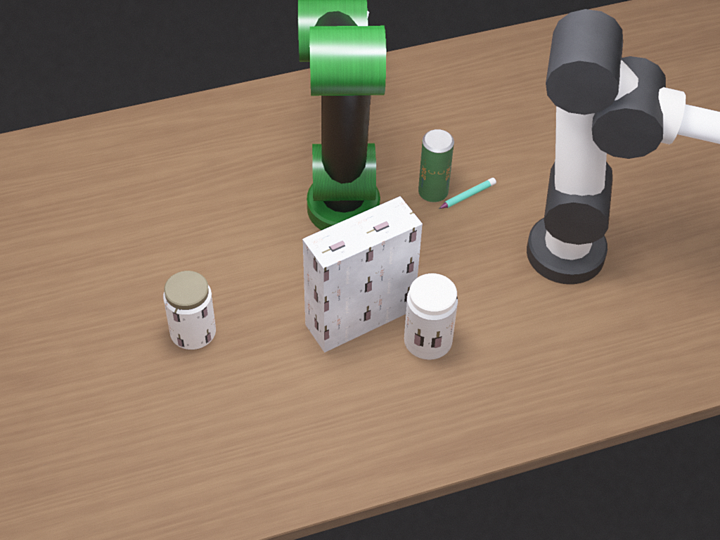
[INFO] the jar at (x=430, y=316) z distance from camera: 1.8 m
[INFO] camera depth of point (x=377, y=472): 1.8 m
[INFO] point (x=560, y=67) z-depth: 1.7 m
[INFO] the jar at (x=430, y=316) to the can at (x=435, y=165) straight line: 0.3 m
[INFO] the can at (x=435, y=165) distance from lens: 2.0 m
